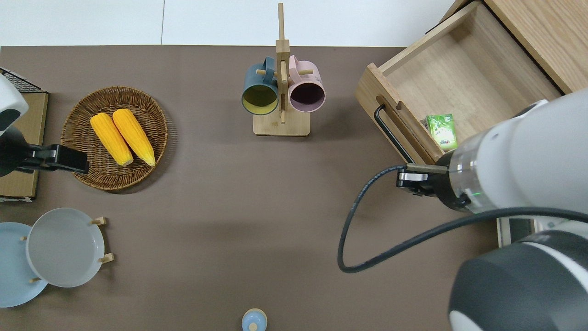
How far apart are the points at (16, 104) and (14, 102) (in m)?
0.003
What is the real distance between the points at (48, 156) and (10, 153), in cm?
4.1
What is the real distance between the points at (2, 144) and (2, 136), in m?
0.010
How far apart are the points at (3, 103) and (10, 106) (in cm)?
0.6
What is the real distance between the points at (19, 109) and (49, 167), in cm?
12.9
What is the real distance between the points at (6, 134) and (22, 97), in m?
0.063
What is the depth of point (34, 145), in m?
0.448
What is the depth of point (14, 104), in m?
0.350
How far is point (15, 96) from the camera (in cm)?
35.4
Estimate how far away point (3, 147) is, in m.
0.384
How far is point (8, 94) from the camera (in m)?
0.351
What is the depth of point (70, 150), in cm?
45.4
